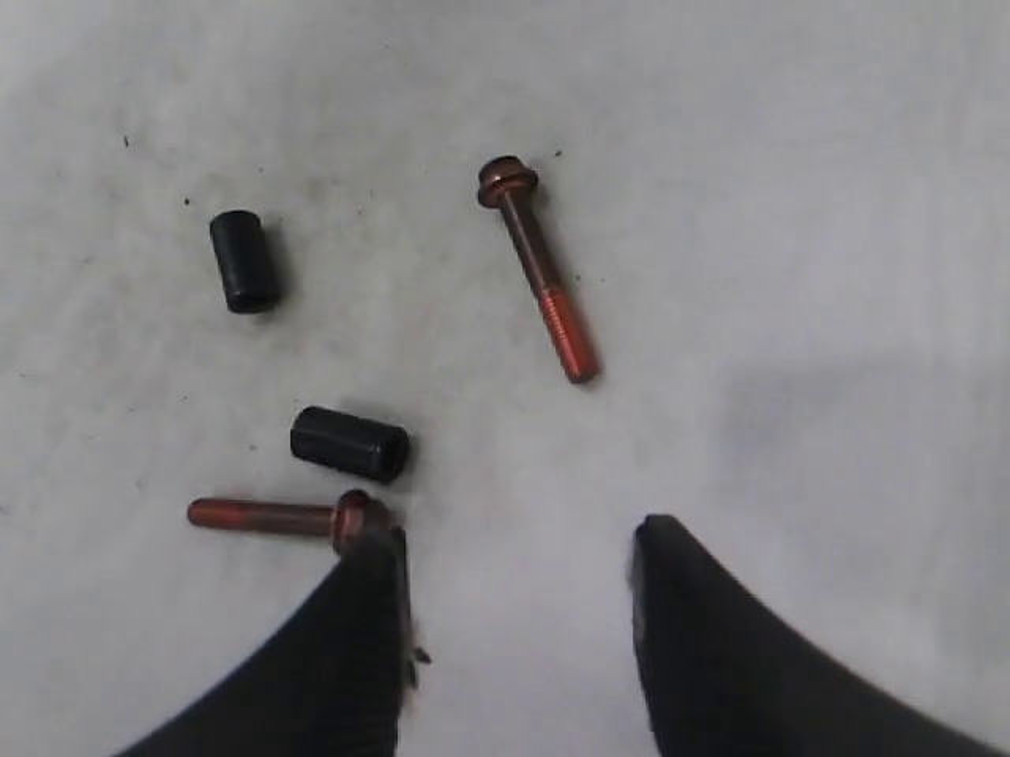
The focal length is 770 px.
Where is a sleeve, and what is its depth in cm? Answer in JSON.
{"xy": [245, 261], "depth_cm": 24.2}
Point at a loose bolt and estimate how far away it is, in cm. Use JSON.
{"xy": [537, 267], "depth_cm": 21.9}
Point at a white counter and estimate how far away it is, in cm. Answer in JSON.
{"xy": [822, 191], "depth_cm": 20.1}
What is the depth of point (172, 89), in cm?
28.3
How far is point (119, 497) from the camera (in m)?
0.26
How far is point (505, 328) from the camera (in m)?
0.22
